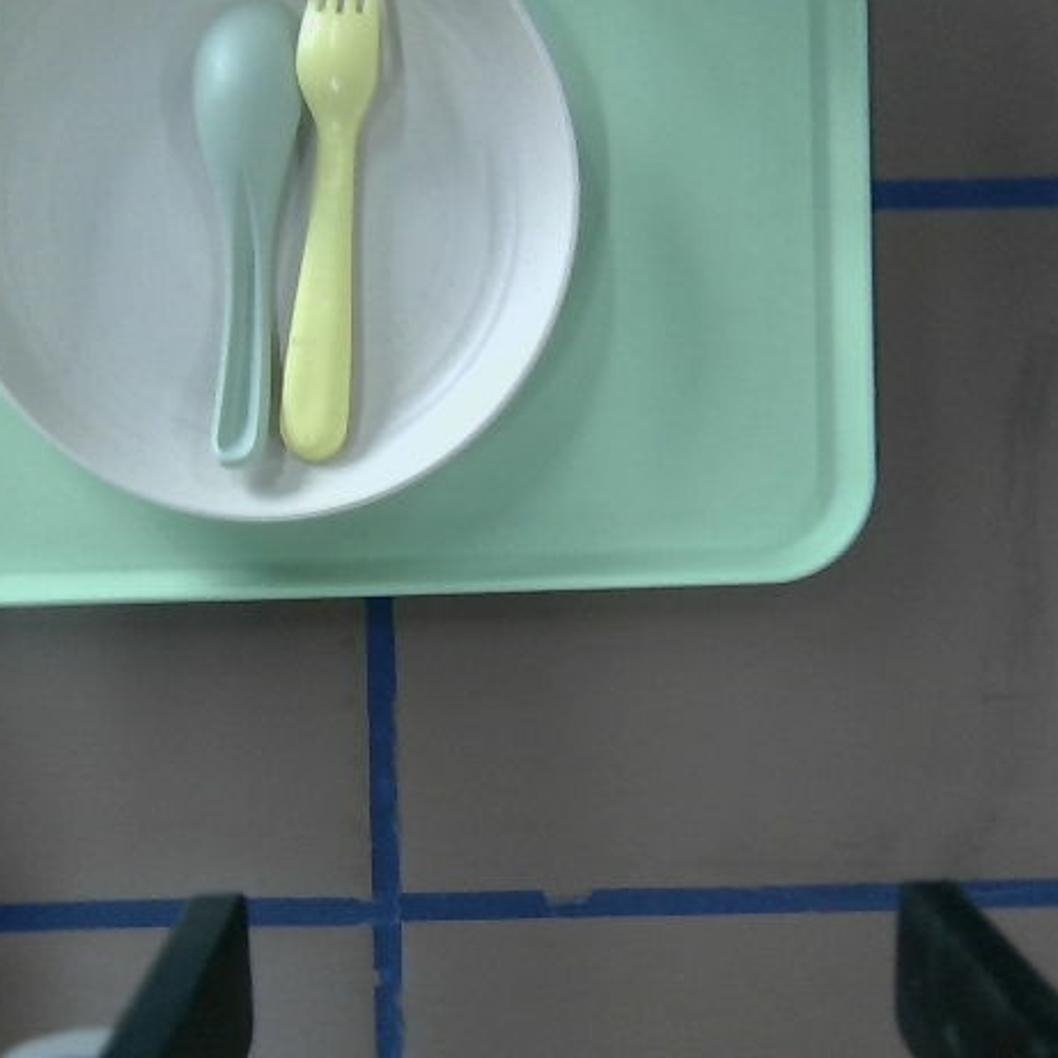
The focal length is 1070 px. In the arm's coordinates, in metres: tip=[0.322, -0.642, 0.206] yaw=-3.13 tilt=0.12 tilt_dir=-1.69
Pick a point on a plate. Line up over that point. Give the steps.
Plate: pixel (76, 226)
Spot straight below the gripper: (518, 706)
Offset right in the image ~ -0.143 m
Offset up in the image ~ 0.164 m
Image right, in the arm's axes = (cos(yaw), sin(yaw)) = (cos(-3.13), sin(-3.13)) = (-1.000, -0.012)
Image up, in the arm's axes = (-sin(yaw), cos(yaw)) = (0.012, -1.000)
Move = offset right * image right + offset up * image up = -0.143 * (-1.000, -0.012) + 0.164 * (0.012, -1.000) = (0.145, -0.162) m
New position = tip + move = (0.322, -0.642) + (0.145, -0.162) = (0.467, -0.804) m
Length of the move = sqrt(0.145**2 + (-0.162)**2) = 0.217 m
Lined up before moving (within 0.02 m)? 0.217 >= 0.02, so no
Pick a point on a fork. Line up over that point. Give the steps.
Fork: pixel (340, 14)
Spot straight below the gripper: (518, 706)
Offset right in the image ~ -0.052 m
Offset up in the image ~ 0.223 m
Image right, in the arm's axes = (cos(yaw), sin(yaw)) = (cos(-3.13), sin(-3.13)) = (-1.000, -0.012)
Image up, in the arm's axes = (-sin(yaw), cos(yaw)) = (0.012, -1.000)
Move = offset right * image right + offset up * image up = -0.052 * (-1.000, -0.012) + 0.223 * (0.012, -1.000) = (0.055, -0.222) m
New position = tip + move = (0.322, -0.642) + (0.055, -0.222) = (0.377, -0.864) m
Length of the move = sqrt(0.055**2 + (-0.222)**2) = 0.229 m
Lined up before moving (within 0.02 m)? 0.229 >= 0.02, so no
